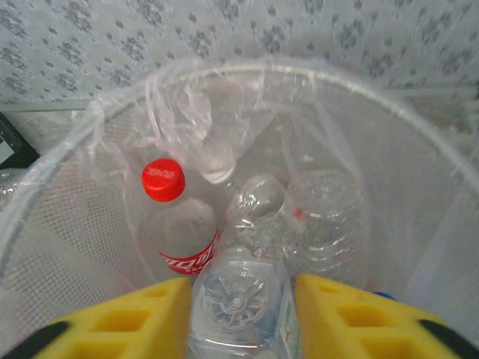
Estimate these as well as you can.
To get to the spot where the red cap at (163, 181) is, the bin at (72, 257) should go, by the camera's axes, 5.9 centimeters to the right, 5.1 centimeters up and 1.1 centimeters forward.
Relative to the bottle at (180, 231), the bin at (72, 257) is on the left in the image.
